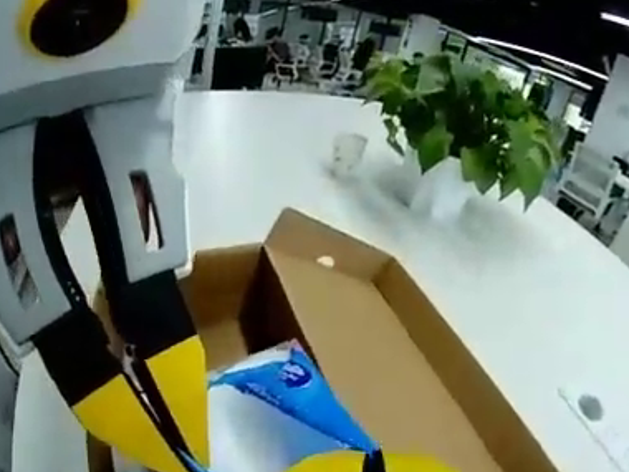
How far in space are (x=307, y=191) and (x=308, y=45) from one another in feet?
17.782

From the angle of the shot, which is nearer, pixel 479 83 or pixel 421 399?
pixel 421 399

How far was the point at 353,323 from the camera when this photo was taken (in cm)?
28.6

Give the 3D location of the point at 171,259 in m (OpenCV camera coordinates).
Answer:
(-0.045, 0.006, 0.103)

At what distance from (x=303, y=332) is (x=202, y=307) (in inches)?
5.45

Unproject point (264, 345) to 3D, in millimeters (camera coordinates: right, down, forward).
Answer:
(-48, 98, 306)

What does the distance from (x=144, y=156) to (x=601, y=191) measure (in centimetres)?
326.6

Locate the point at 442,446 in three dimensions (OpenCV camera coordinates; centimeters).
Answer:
(8.7, 14.7, 20.1)

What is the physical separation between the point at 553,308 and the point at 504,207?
0.378 metres

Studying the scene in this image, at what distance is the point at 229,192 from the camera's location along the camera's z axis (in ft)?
1.943

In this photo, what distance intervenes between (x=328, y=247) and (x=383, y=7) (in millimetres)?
6535

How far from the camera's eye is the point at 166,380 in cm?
9.4

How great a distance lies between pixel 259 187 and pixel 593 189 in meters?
2.991

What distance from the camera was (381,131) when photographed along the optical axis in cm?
114.7

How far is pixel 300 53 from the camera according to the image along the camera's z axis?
4932 millimetres

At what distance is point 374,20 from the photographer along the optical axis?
5.388 metres

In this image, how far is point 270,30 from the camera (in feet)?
16.557

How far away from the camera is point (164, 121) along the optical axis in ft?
0.344

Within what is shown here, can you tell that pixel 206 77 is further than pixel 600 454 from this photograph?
Yes

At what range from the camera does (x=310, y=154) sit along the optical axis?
2.679 feet

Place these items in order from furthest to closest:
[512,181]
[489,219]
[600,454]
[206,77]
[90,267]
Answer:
[206,77]
[489,219]
[512,181]
[90,267]
[600,454]

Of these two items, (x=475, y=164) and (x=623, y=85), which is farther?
(x=623, y=85)

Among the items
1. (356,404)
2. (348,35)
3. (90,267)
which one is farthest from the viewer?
(348,35)
